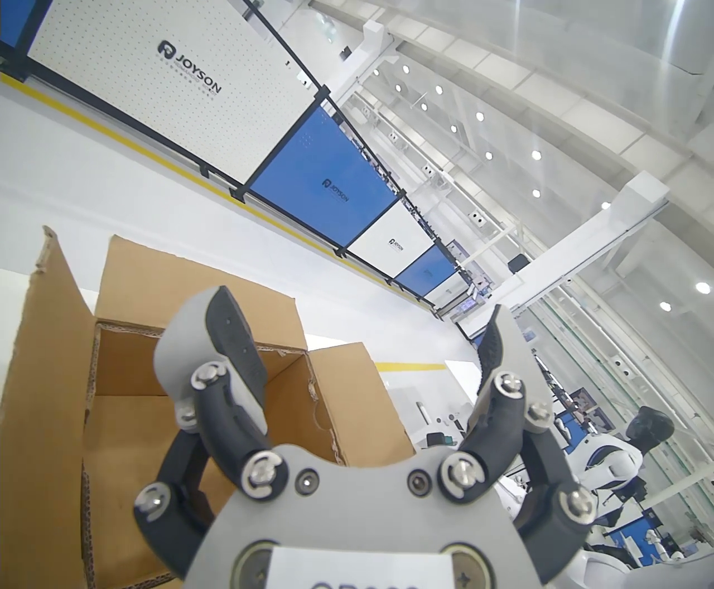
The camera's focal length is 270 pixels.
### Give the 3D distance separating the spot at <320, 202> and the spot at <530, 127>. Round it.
Approx. 7.6 meters.

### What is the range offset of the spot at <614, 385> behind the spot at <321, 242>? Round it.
Approx. 3.9 meters.

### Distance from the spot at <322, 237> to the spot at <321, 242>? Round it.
Approx. 0.2 meters.

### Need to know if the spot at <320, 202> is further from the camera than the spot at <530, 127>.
No.

